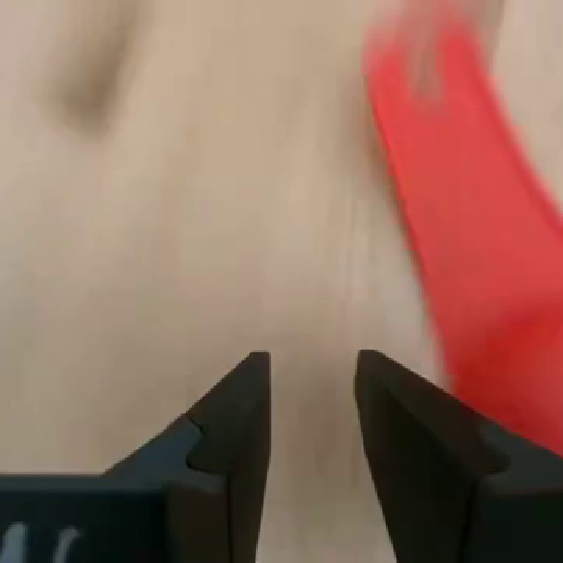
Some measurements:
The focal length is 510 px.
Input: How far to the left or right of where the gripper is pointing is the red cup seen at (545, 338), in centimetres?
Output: 5.2 cm to the right.
